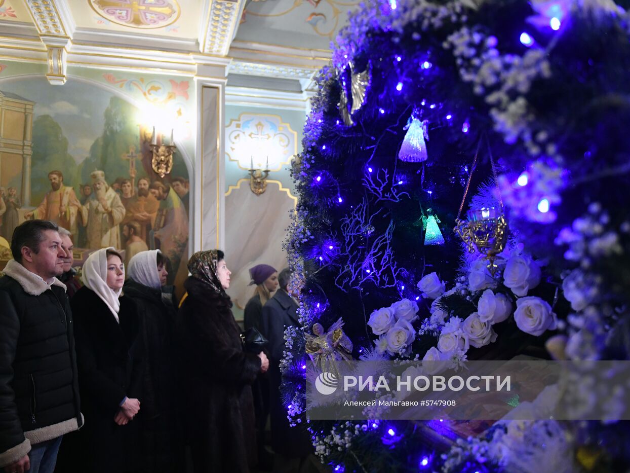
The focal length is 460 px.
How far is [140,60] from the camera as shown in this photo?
480 centimetres

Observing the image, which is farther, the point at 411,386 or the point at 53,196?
the point at 53,196

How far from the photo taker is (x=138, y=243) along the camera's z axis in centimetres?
462

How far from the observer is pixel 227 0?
4036 millimetres

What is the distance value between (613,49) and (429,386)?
1.18 metres

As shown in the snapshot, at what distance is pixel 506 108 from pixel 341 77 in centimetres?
86

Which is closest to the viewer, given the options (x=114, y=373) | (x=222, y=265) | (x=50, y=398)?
(x=50, y=398)

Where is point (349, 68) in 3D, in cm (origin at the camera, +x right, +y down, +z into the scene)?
(12, -59, 163)

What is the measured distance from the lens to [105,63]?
4718mm

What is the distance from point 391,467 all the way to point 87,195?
4182 millimetres

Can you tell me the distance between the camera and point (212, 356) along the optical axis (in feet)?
9.66

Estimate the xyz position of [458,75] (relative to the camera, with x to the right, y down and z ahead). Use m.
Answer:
(0.35, -0.39, 1.12)

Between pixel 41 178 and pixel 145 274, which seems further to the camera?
pixel 41 178

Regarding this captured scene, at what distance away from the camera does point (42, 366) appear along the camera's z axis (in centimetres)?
216

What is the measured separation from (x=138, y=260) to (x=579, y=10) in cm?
298

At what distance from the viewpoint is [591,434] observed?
87 centimetres

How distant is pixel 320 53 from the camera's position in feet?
17.7

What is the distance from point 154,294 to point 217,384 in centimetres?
76

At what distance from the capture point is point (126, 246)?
460 cm

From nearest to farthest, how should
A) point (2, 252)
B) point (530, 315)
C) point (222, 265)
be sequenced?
point (530, 315) < point (222, 265) < point (2, 252)

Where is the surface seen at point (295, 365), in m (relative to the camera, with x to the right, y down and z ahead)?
(-0.09, 0.57, 2.04)

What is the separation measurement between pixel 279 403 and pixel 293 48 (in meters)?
3.86

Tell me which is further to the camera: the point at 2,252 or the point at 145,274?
the point at 2,252
